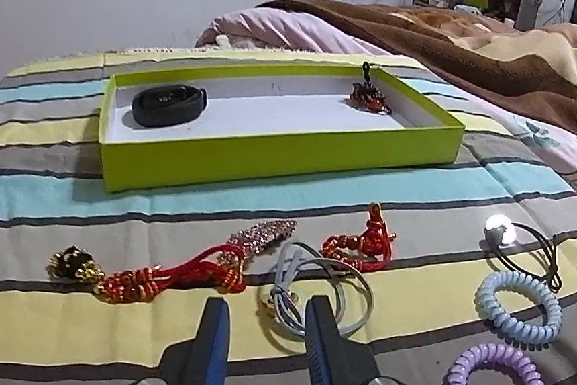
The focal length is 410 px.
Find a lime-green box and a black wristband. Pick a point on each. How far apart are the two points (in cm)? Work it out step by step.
Lime-green box: pixel (284, 117), depth ≈ 36.4 cm
Black wristband: pixel (164, 105), depth ≈ 35.5 cm
Offset across the image ≈ 10.7 cm
Depth offset = 36.4 - 35.5 = 0.9 cm
Distance = sqrt(offset across the image^2 + depth offset^2) = sqrt(10.7^2 + 0.9^2) = 10.7 cm
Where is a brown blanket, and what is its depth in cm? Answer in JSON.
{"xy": [559, 74], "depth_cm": 66.9}
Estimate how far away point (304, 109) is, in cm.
38.2
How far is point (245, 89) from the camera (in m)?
0.39
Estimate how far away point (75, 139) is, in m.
0.31
